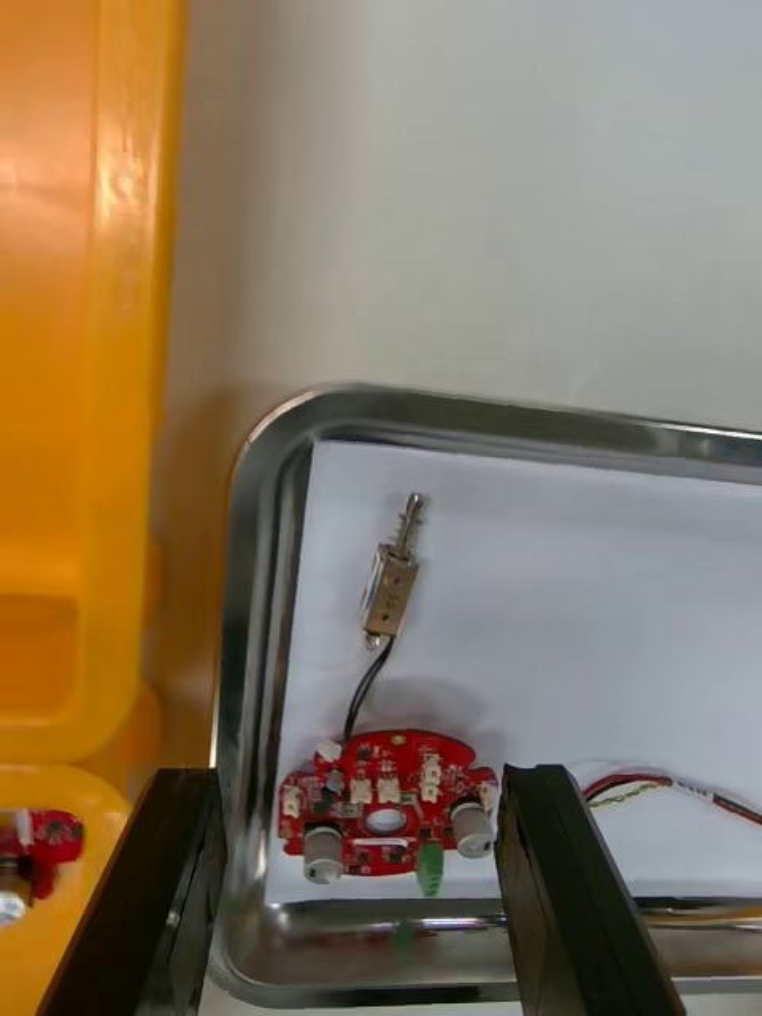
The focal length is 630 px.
The silver cylinder at x=324, y=859 measures 1.5 cm across.
The distance separating the silver cylinder at x=324, y=859 and the metal tray at x=253, y=950 is roughly 5.6 cm.
